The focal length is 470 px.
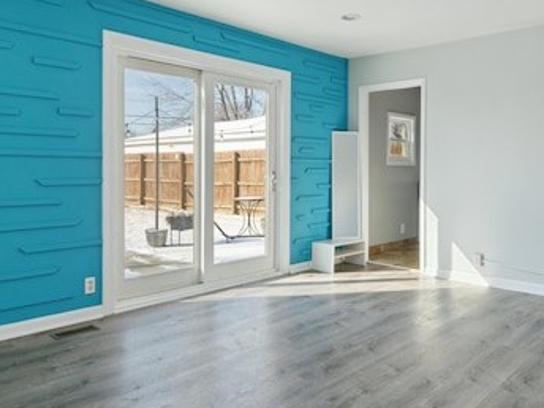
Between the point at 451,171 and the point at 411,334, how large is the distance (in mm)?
2257

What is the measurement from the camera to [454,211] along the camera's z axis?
4969mm

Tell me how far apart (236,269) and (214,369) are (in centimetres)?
213

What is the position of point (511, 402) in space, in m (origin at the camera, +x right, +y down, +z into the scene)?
(1.26, 1.03, 2.39)

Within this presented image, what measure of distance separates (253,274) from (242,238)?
421 millimetres

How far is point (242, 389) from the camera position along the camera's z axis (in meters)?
2.69

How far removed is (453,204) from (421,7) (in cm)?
217

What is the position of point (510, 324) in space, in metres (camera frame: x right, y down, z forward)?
(1.86, 0.94, 3.53)

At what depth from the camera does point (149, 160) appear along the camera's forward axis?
4300 mm

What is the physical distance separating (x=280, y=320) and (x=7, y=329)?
1.91 metres

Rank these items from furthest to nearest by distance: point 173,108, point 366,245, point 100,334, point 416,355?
1. point 366,245
2. point 173,108
3. point 100,334
4. point 416,355

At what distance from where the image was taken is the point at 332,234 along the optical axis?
5.84 m

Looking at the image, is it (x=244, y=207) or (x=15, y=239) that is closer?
(x=15, y=239)

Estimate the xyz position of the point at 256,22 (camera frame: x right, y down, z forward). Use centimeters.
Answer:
(-13, -178, 452)

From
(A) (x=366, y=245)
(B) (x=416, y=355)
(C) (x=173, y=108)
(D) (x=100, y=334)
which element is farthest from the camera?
(A) (x=366, y=245)

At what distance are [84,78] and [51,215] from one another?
1073mm

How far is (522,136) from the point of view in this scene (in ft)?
14.4

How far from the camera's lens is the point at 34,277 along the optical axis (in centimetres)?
365

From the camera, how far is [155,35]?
13.6ft

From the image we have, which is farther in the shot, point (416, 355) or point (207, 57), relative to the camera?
point (207, 57)

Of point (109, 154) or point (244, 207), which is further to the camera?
point (244, 207)

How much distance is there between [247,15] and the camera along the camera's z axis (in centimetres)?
429

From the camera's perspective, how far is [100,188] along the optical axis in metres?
3.90
